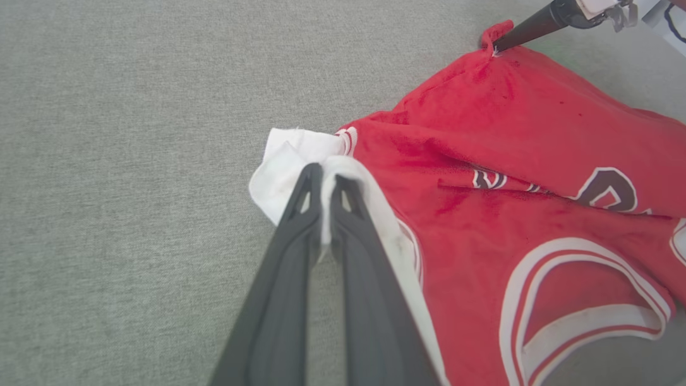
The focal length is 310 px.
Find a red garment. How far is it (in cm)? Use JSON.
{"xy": [505, 127], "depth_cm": 25.4}
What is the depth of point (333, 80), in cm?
25.3
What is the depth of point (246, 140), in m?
0.209
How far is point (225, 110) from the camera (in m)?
0.219
